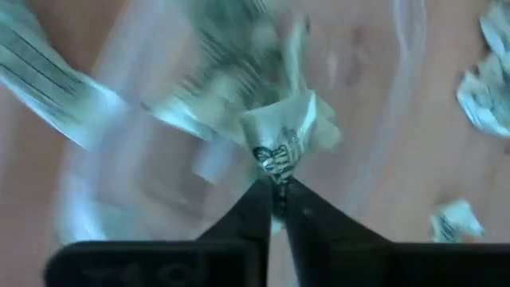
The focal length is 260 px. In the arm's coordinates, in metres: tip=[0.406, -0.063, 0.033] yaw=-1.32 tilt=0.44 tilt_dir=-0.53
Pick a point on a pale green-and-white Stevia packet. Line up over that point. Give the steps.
Pale green-and-white Stevia packet: pixel (75, 104)
Going straight down, the gripper lands at: (257, 179)
Error right in the image ≈ -0.081 m
Error up in the image ≈ 0.036 m
Image right, in the arm's axes = (cos(yaw), sin(yaw)) = (cos(-1.32), sin(-1.32)) = (0.248, -0.969)
Image up, in the arm's axes = (-sin(yaw), cos(yaw)) = (0.969, 0.248)
Move = error right × image right + error up × image up = -0.081 × (0.248, -0.969) + 0.036 × (0.969, 0.248) = (0.015, 0.087) m
New position = tip + move = (0.406, -0.063) + (0.015, 0.087) = (0.421, 0.024) m
Length of the move = √(0.015² + 0.087²) = 0.088 m
Lined up before moving (within 0.02 m)? 0.088 ≥ 0.02, so no
